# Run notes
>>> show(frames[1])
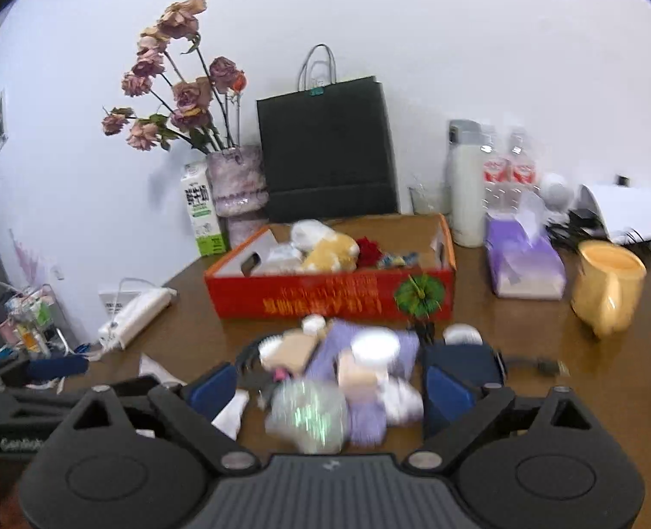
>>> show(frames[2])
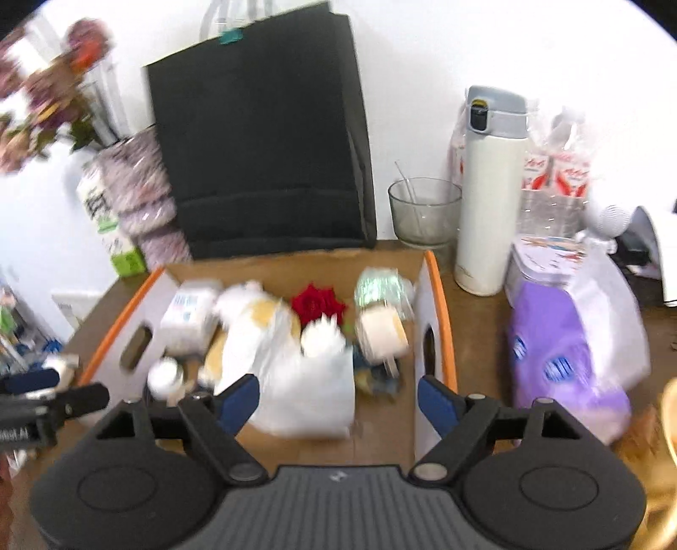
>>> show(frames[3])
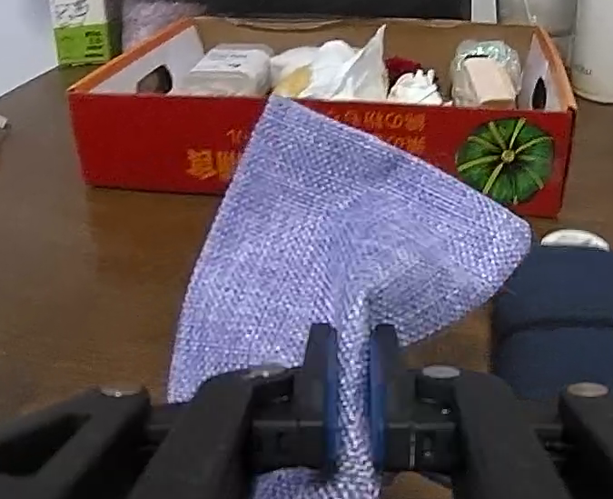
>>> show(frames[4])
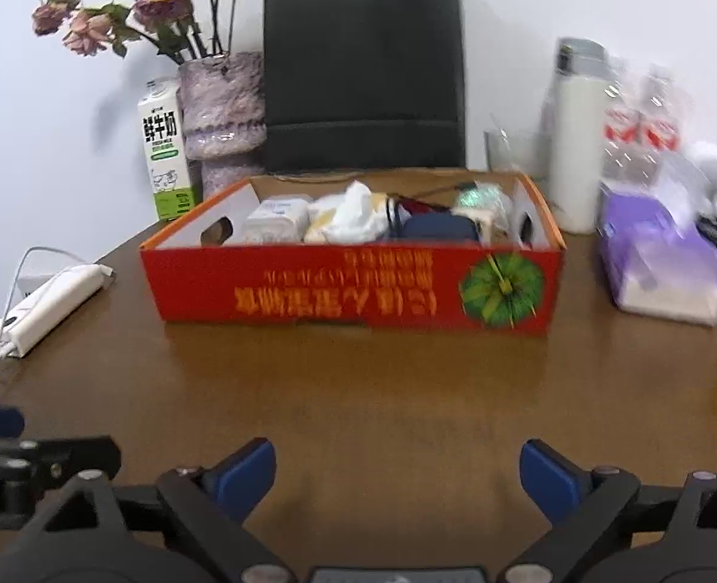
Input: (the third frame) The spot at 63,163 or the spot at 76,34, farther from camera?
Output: I'd go with the spot at 76,34.
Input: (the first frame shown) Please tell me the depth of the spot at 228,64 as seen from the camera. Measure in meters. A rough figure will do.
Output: Looks like 0.49 metres.
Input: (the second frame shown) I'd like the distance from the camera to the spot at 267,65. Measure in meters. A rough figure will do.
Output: About 0.24 metres from the camera.
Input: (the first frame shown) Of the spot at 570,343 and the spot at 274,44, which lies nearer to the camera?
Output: The spot at 570,343, it seems.
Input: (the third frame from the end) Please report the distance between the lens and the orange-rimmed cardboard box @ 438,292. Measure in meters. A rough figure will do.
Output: Estimated at 0.26 metres.
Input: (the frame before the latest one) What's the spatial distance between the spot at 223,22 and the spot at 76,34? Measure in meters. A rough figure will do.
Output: Close to 0.24 metres.
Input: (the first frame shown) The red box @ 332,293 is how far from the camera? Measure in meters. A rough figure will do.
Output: That's 0.38 metres.
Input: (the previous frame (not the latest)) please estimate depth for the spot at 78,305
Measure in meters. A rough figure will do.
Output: About 0.34 metres.
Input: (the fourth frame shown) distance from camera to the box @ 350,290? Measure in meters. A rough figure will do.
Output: Around 0.32 metres.
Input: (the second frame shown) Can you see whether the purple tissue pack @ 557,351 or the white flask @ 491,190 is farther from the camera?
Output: the white flask
